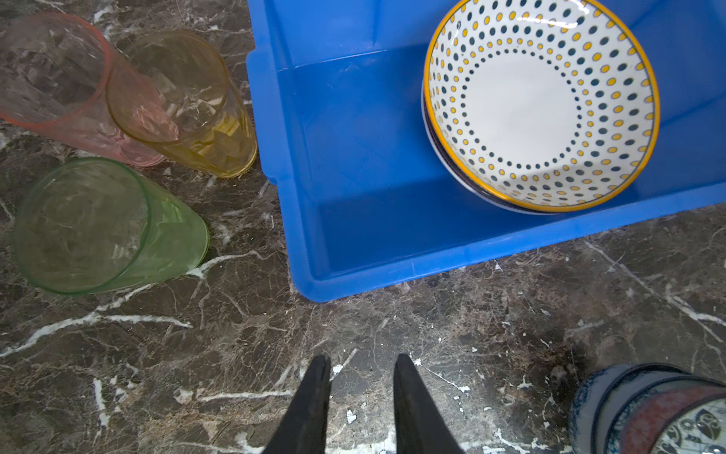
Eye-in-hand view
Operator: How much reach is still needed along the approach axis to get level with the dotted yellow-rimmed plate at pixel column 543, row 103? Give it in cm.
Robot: Roughly 20.8 cm.
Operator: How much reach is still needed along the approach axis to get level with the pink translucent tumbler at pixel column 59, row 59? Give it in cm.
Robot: Roughly 16.0 cm.
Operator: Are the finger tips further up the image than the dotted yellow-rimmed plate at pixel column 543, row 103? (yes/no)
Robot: No.
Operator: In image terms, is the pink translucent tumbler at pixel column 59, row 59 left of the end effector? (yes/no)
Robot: Yes.
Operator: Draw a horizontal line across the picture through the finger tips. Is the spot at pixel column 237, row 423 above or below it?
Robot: Below.
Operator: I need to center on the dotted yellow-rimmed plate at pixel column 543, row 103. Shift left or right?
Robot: Right.
